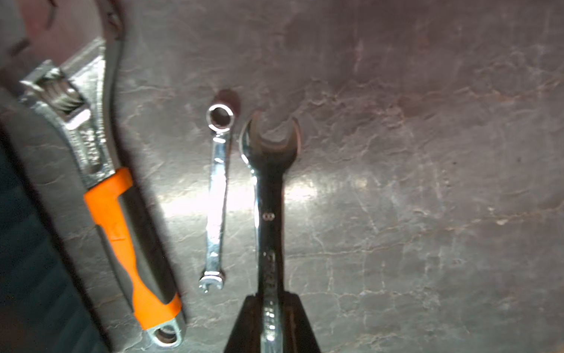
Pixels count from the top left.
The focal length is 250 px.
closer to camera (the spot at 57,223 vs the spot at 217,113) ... spot at 217,113
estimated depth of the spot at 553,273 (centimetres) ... 15.5
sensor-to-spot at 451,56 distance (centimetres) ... 10.7
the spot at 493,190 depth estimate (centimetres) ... 13.3
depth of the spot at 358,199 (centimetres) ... 13.4
